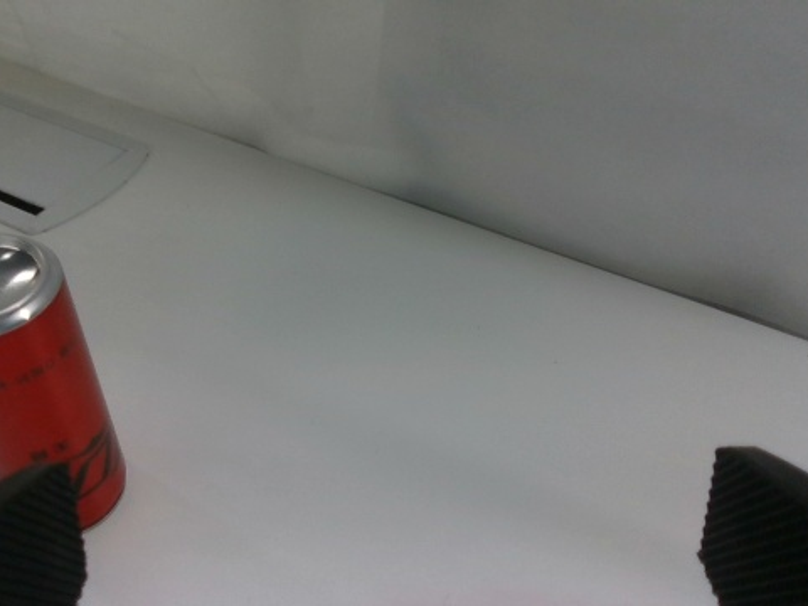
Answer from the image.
fingertip plane to the can @ (14, 379): 15.5 centimetres
the can @ (14, 379) lateral position vs fingertips: left 14.0 centimetres
